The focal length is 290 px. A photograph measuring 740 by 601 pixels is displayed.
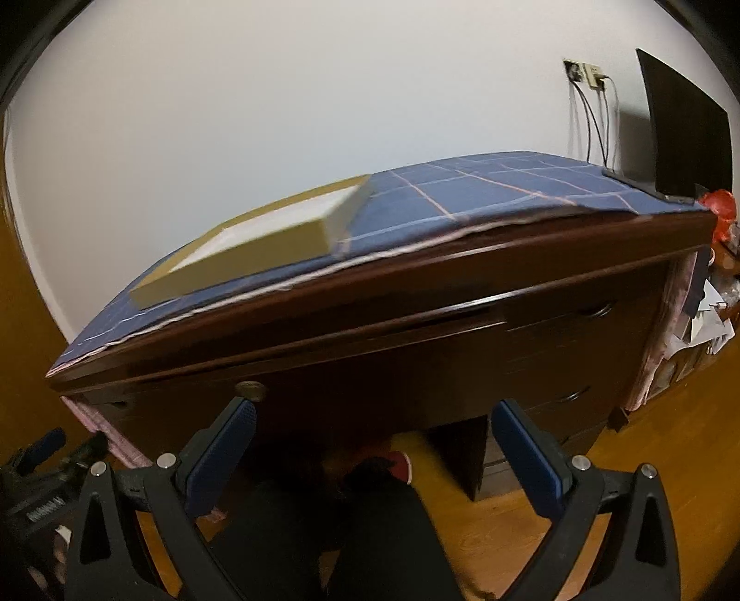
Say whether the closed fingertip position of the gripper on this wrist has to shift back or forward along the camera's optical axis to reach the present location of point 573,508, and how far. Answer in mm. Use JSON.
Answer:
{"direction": "back", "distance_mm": 86}

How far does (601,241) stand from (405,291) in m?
0.176

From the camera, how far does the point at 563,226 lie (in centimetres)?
18.0

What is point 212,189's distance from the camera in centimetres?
65.3

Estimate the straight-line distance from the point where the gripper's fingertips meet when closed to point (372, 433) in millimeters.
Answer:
177

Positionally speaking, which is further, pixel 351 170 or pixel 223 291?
pixel 351 170

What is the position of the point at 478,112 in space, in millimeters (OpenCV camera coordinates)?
(288, -557, 593)

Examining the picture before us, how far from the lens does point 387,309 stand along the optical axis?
0.208m

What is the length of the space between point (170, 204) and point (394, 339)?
0.837 meters

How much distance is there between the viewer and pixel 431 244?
0.191 m

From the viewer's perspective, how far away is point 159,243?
709mm

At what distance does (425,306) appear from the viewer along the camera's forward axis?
20.7 cm

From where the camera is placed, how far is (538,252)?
18.5cm

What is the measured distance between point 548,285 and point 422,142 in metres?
0.613

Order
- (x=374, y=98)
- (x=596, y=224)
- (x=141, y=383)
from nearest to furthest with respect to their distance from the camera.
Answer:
(x=596, y=224) < (x=141, y=383) < (x=374, y=98)

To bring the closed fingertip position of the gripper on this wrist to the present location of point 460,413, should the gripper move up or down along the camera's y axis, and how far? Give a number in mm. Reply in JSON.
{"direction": "down", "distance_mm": 66}

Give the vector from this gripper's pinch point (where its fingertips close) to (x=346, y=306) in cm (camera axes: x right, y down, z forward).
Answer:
(-2.0, -4.4, 7.5)

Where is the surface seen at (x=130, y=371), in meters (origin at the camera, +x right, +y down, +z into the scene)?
(-0.280, 0.064, 0.236)

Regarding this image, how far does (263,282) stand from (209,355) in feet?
0.290

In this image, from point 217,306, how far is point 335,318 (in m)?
0.101

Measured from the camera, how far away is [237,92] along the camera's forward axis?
0.522 metres

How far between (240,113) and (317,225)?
658mm

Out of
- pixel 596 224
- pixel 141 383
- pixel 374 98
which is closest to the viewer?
pixel 596 224

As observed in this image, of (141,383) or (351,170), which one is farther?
(351,170)

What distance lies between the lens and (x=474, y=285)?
0.199 meters

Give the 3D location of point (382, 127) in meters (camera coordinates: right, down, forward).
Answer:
(0.025, -0.479, 0.613)
